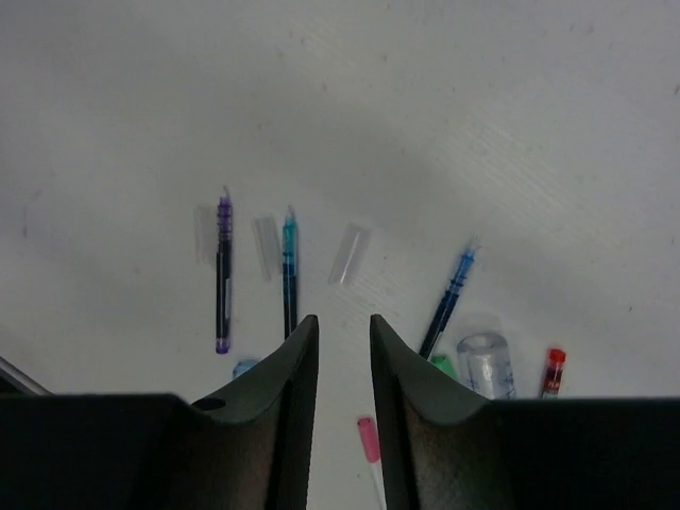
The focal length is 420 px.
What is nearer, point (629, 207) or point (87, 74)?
point (629, 207)

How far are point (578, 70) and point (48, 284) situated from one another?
39.3 centimetres

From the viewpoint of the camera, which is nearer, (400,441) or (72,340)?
(400,441)

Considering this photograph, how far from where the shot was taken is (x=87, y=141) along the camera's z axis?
0.286 m

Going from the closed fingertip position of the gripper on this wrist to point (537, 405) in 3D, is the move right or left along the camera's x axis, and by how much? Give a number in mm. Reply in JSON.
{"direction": "right", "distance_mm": 17}

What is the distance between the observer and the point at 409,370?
92 millimetres

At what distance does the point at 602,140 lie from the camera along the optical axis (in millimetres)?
238

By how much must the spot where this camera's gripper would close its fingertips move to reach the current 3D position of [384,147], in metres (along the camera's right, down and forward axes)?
(0.023, -0.088, 0.108)

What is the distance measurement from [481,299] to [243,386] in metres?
0.216

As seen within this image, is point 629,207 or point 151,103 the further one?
point 151,103

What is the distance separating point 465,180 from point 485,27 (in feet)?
0.280

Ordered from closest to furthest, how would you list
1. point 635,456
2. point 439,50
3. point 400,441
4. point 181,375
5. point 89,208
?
point 635,456, point 400,441, point 439,50, point 89,208, point 181,375

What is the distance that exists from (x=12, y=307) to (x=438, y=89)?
0.363 metres

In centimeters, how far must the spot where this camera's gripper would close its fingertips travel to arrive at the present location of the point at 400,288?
13.4

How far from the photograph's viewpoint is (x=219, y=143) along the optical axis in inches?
10.74

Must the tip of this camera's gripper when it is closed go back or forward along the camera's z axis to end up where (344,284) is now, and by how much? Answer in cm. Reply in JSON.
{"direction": "forward", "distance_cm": 13.4}

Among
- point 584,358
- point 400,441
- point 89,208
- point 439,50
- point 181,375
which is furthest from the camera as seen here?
point 181,375

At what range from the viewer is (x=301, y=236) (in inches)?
11.03

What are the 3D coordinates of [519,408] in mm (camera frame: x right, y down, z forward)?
(14, 12, 34)

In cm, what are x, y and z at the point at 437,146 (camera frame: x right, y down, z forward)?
(5.4, -7.0, 25.3)

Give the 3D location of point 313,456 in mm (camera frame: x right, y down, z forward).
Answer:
(-27, 151, 321)

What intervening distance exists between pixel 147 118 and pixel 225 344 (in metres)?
0.165

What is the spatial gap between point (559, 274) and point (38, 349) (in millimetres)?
399

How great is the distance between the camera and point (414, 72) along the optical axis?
24.5cm

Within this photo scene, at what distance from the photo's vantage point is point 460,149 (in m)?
0.251

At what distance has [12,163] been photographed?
30.0 centimetres

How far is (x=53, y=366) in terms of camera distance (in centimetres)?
34.0
